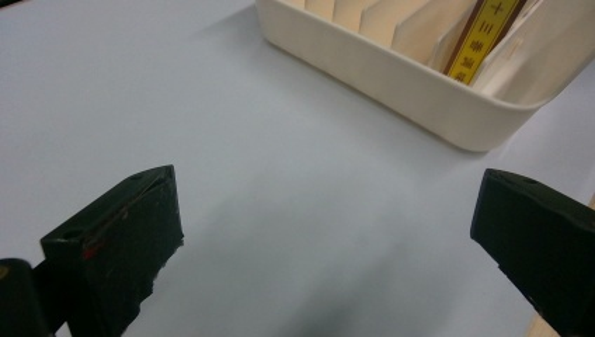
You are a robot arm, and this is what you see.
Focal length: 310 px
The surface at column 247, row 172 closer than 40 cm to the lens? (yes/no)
yes
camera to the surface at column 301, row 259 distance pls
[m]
Roughly 0.167 m.
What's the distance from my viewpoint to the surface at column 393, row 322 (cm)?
Looks like 14.9 cm.
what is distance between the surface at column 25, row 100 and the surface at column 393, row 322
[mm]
It's about 307 mm.
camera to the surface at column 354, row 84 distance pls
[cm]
It's roughly 22.8 cm from the lens.
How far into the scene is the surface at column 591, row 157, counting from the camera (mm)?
It's about 205 mm away.
